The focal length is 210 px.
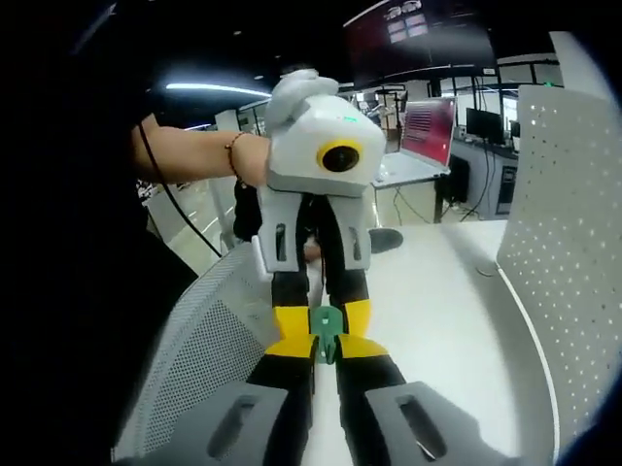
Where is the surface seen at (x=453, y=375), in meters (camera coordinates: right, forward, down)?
(0.179, 0.195, 0.189)

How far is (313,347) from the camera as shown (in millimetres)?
99

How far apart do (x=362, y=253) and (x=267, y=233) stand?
71 millimetres

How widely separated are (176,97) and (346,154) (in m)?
5.222

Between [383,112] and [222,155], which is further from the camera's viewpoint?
[383,112]

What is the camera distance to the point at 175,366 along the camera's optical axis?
14.4 cm

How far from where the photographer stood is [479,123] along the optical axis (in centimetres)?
171.9

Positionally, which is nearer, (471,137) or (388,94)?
(471,137)

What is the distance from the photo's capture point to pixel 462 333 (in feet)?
0.804

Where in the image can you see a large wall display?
[421,39]

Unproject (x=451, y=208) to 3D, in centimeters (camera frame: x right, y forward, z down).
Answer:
(162.2, 224.3, -38.8)

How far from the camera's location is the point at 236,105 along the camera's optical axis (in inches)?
180.33

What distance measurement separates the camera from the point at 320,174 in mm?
129

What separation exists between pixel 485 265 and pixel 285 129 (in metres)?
0.461

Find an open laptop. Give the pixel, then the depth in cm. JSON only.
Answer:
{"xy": [429, 129], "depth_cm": 57.6}

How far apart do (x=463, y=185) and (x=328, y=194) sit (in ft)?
8.710

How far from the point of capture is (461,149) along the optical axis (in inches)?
80.15

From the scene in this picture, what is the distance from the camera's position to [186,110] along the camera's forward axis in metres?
3.505

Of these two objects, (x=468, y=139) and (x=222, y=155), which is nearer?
(x=222, y=155)
